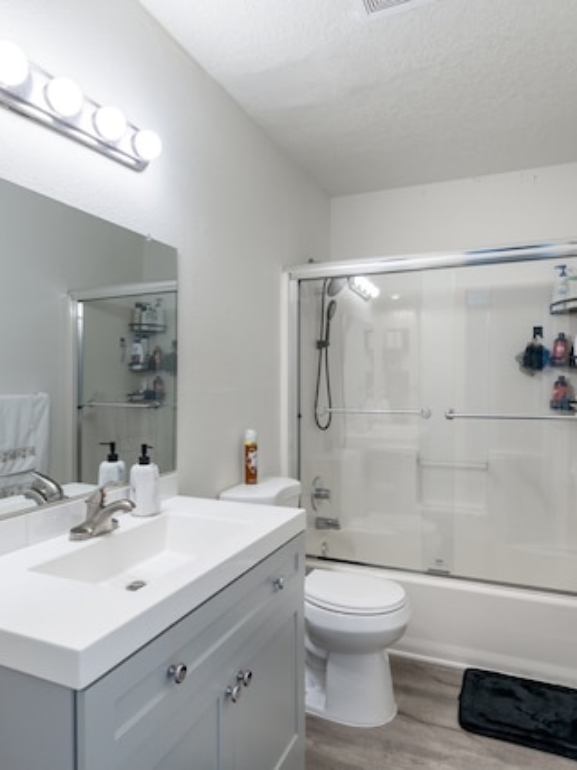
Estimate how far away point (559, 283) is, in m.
2.422
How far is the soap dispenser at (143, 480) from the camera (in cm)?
151.5
